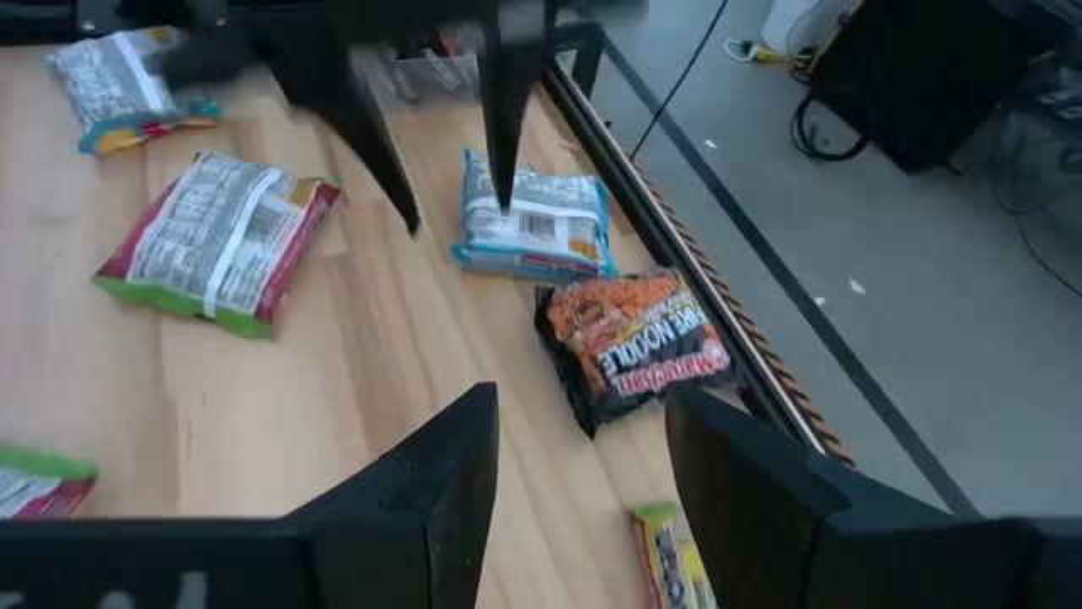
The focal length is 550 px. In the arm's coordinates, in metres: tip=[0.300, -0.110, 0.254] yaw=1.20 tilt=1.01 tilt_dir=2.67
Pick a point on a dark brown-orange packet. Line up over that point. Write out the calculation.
Dark brown-orange packet: at (641, 345)
Spot straight below the gripper: below the image
Offset right in the image: about 0.102 m
Offset up in the image: about 0.167 m
Image right, in the arm's axes = (cos(yaw), sin(yaw)) = (cos(1.20), sin(1.20)) = (0.362, 0.932)
Image up, in the arm's axes = (-sin(yaw), cos(yaw)) = (-0.932, 0.362)
Move = offset right * image right + offset up * image up = 0.102 * (0.362, 0.932) + 0.167 * (-0.932, 0.362) = (-0.119, 0.156) m
New position = tip + move = (0.300, -0.110) + (-0.119, 0.156) = (0.181, 0.046) m
Distance to move = sqrt((-0.119)^2 + 0.156^2) = 0.196 m
Lined up before moving (within 0.02 m)? 0.196 >= 0.02, so no
